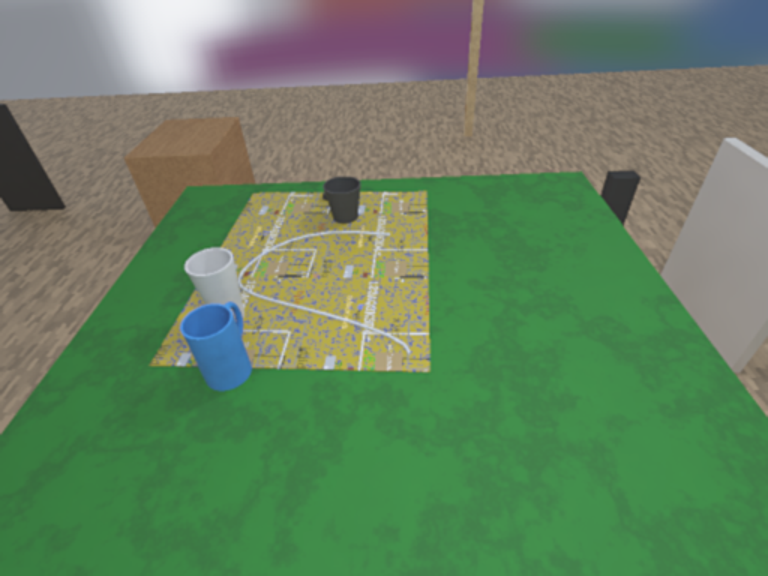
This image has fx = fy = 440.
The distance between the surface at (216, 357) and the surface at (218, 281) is 12.8 centimeters.
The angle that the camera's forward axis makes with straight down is 50°.
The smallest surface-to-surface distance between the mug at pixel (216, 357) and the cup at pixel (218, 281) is 3.4 centimeters.
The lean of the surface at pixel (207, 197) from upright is 90°.
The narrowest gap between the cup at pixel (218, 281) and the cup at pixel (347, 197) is 27.9 centimeters.
